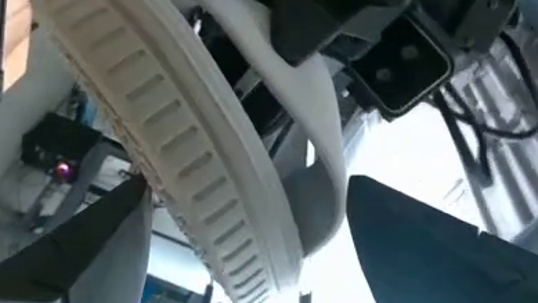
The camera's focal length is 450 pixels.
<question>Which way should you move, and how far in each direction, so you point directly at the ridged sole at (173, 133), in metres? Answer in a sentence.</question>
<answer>Jog 0.020 m left and 0.018 m up.</answer>
